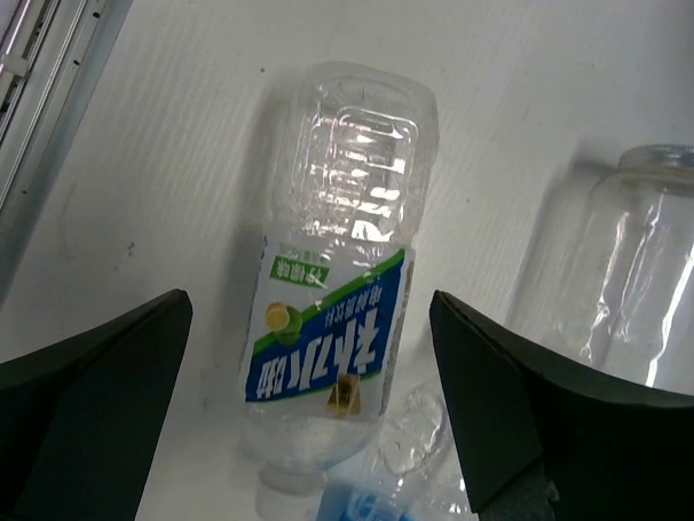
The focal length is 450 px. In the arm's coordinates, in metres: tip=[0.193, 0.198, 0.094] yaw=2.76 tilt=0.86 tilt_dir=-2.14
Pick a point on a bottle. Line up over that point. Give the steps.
Bottle: pixel (359, 143)
Going straight down, the gripper lands at: (299, 294)
Error right in the picture ≈ 0.026 m
Error up in the picture ≈ 0.060 m
Picture right, in the arm's axes = (cos(yaw), sin(yaw)) = (cos(2.76), sin(2.76)) = (-0.928, 0.372)
Picture up, in the arm's axes = (-sin(yaw), cos(yaw)) = (-0.372, -0.928)
Move = error right · picture right + error up · picture up = 0.026 · (-0.928, 0.372) + 0.060 · (-0.372, -0.928) = (-0.046, -0.046) m
Target = tip + move = (0.193, 0.198) + (-0.046, -0.046) = (0.147, 0.152) m
Length of the move = √((-0.046)² + (-0.046)²) = 0.065 m
Lined up before moving (within 0.02 m)? 0.065 ≥ 0.02, so no
